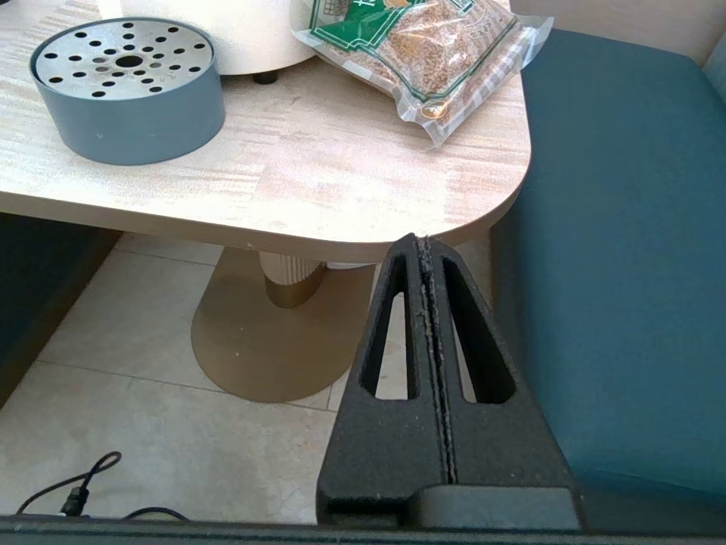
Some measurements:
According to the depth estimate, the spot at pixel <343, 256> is 32.1 centimetres from the camera.
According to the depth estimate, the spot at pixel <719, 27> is 123.3 centimetres from the camera.
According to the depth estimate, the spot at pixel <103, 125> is 30.9 centimetres from the camera.
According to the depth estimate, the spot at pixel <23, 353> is 93.6 centimetres from the camera.
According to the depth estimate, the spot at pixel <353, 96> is 40.7 centimetres from the camera.
